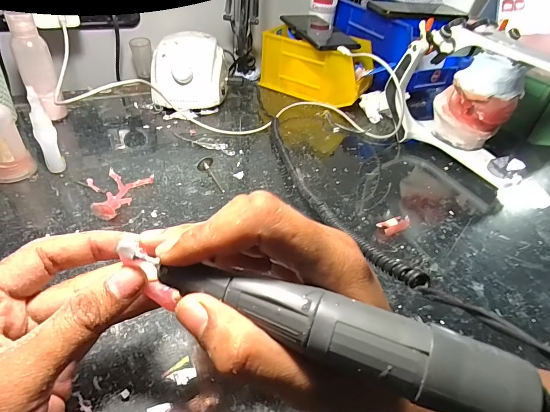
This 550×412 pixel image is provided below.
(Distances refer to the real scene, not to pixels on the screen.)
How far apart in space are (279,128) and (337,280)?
0.379 meters

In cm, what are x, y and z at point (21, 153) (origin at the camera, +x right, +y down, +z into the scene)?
(-25.9, -5.4, 35.1)

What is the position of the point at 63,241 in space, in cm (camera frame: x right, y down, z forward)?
(-10.8, 1.8, 17.7)

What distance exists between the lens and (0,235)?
0.302m

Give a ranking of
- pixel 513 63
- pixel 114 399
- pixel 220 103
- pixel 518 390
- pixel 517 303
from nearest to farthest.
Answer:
pixel 518 390
pixel 114 399
pixel 517 303
pixel 513 63
pixel 220 103

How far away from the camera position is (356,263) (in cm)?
14.5

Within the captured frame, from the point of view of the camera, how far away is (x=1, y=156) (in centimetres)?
33.6

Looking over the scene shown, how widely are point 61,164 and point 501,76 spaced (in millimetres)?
489

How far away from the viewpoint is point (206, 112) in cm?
51.2

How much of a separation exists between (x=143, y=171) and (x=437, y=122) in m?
0.376

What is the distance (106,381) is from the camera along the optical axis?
0.221m

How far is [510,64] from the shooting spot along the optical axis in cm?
37.7

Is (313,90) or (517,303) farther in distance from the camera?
(313,90)

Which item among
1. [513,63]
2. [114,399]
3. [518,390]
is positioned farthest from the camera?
[513,63]

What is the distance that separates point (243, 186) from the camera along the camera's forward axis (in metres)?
0.390

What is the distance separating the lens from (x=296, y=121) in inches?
20.45

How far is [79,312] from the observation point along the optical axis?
0.492 ft

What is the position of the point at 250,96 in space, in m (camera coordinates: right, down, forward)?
(-0.041, -0.180, 0.568)

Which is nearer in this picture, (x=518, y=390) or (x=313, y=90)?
(x=518, y=390)

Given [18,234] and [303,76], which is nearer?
[18,234]

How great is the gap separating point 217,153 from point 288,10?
36.6cm

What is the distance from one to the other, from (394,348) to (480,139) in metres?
0.408

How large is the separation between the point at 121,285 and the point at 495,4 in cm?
100.3
